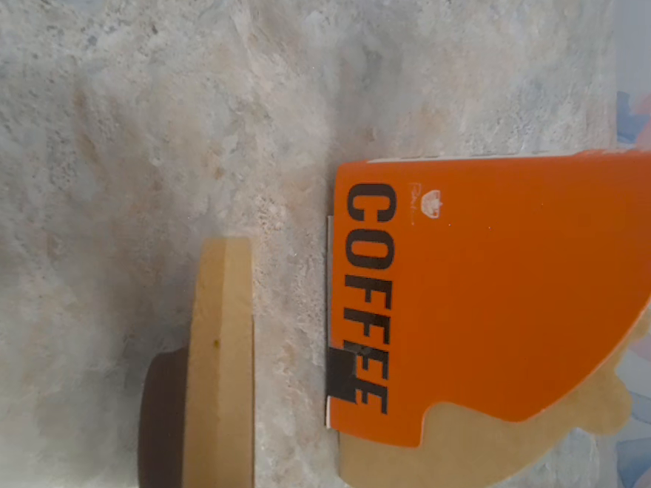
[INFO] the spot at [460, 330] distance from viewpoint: 0.19 m
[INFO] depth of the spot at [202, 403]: 0.09 m
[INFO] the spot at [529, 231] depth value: 0.18 m
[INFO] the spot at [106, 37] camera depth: 0.14 m
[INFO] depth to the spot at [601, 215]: 0.17 m
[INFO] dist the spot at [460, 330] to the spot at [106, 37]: 0.15 m
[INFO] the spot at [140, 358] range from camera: 0.16 m
